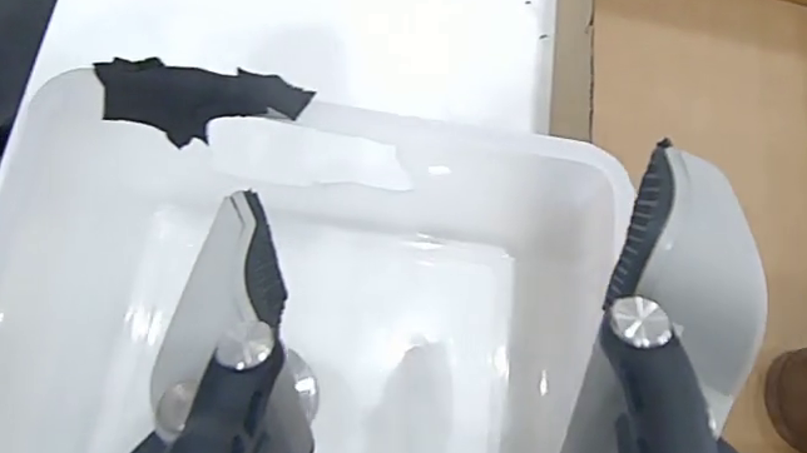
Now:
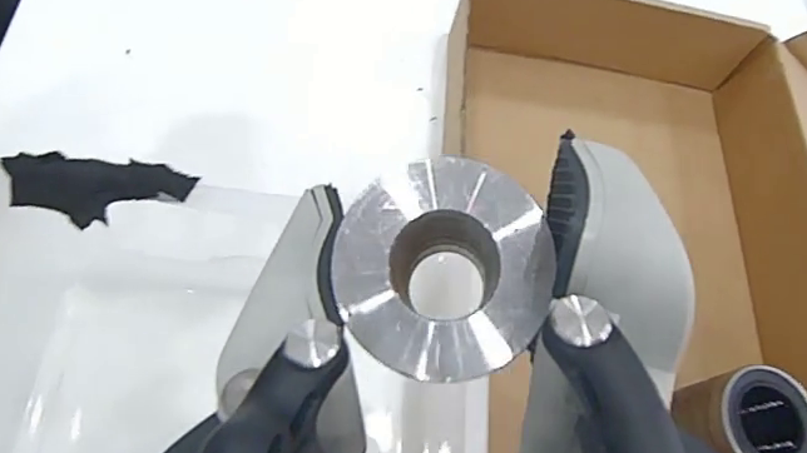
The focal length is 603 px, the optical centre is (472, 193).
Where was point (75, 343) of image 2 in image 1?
[168, 266]
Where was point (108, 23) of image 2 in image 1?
out of view
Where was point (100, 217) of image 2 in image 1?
[200, 134]
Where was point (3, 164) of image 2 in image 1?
[95, 71]
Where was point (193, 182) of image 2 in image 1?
[308, 96]
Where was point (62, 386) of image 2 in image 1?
[155, 310]
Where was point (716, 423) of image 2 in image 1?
out of view
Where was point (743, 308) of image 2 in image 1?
out of view
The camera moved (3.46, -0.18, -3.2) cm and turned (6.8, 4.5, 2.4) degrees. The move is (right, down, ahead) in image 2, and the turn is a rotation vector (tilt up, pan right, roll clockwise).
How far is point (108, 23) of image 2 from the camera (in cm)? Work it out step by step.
Same point in image 1: out of view, so can't triangulate
Depth by eye ≈ 36.1 cm
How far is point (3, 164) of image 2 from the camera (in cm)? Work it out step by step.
Same point in image 1: (95, 71)
Lens distortion: too large to triangulate
Depth by eye ≈ 20.8 cm
